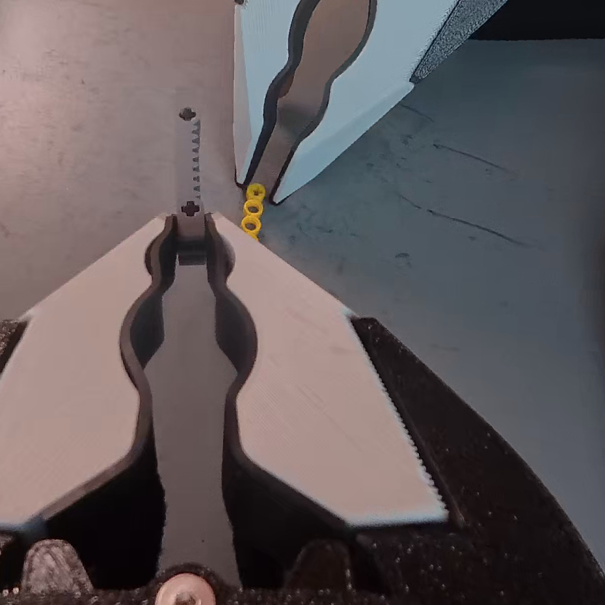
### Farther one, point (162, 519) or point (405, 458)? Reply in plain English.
Of point (162, 519) and point (405, 458), the more distant from the viewpoint is point (162, 519).

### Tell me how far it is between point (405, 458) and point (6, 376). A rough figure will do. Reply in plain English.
Point (405, 458) and point (6, 376) are 6 cm apart.

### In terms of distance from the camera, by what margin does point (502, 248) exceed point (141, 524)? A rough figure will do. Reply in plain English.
From the camera, point (502, 248) is more distant than point (141, 524) by 8 cm.

